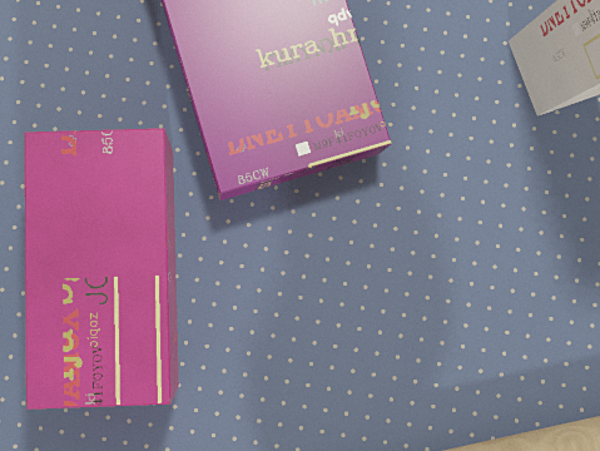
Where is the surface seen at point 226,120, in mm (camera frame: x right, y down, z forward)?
(-39, -55, 443)

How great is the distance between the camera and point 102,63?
478 millimetres

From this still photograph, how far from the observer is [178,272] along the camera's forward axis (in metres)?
0.474

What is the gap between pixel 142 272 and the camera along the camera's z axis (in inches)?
15.68

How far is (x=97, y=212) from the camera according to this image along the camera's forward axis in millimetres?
398

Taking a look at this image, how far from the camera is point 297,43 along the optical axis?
44.9cm

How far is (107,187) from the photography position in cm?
39.9

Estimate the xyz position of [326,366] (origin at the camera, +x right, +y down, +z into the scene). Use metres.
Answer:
(0.014, 0.078, 0.478)

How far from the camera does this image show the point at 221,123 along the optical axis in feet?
1.453

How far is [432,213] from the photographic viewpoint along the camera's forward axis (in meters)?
0.489

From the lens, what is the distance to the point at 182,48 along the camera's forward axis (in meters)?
0.444
